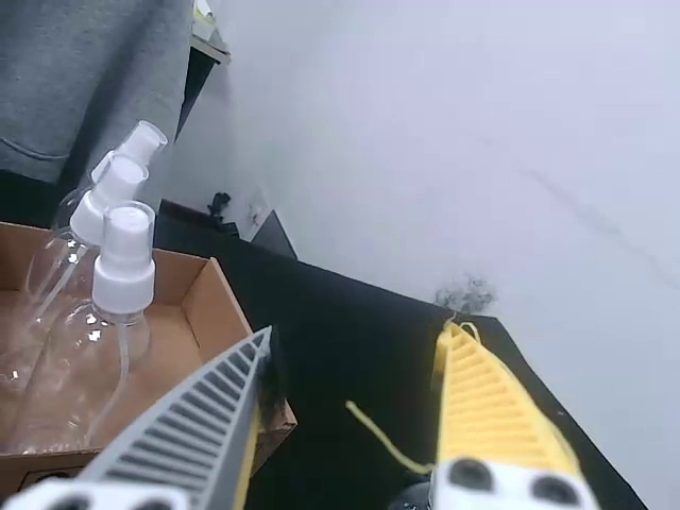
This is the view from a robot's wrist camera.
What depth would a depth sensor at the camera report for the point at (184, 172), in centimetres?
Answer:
192.8
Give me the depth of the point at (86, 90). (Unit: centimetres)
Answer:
53.8
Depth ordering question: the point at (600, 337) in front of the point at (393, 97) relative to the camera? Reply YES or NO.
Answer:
YES
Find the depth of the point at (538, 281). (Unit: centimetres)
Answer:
81.8
